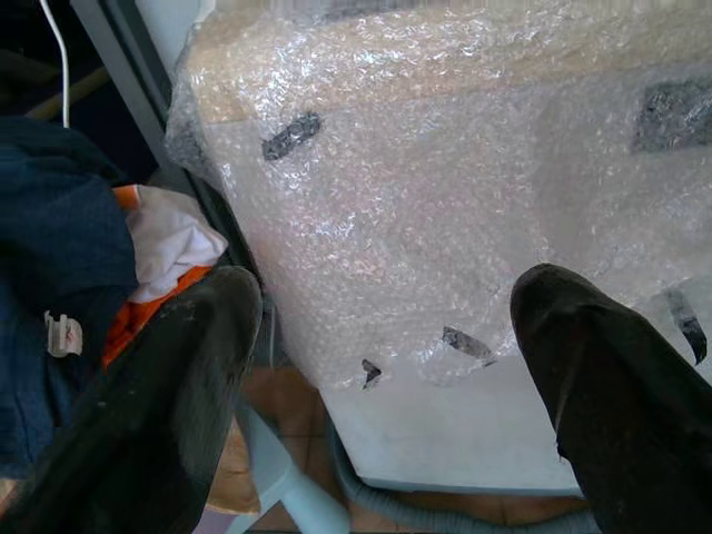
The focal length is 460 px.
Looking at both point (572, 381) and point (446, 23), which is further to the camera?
point (446, 23)

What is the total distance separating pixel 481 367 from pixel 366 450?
0.396 meters

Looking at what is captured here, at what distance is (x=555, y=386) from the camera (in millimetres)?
82

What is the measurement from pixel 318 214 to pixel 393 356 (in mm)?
155

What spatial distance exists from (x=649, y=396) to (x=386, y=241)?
0.957 feet

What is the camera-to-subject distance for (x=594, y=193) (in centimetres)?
30.1

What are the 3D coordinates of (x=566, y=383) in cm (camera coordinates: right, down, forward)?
(3.6, 2.0, 7.8)

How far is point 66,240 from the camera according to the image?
277mm

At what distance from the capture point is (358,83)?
0.955ft

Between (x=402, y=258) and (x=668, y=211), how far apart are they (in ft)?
0.602

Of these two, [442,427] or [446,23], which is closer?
[446,23]

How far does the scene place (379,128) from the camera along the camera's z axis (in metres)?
0.304

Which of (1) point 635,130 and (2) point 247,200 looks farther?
(2) point 247,200

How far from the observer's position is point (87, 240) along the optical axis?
0.285 m

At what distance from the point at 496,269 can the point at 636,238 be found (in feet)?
0.316

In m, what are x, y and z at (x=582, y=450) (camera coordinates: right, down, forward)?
(0.037, 0.031, 0.075)

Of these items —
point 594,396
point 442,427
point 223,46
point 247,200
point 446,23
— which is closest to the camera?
point 594,396

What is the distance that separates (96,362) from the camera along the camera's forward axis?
268 mm

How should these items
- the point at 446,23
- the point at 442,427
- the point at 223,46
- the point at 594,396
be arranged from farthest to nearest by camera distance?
the point at 442,427 > the point at 223,46 > the point at 446,23 > the point at 594,396

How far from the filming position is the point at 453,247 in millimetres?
341

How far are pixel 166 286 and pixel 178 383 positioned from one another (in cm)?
30.2

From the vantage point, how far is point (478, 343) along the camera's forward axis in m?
0.380

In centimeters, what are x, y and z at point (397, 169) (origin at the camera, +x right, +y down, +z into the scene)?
(2.7, -6.7, 31.6)
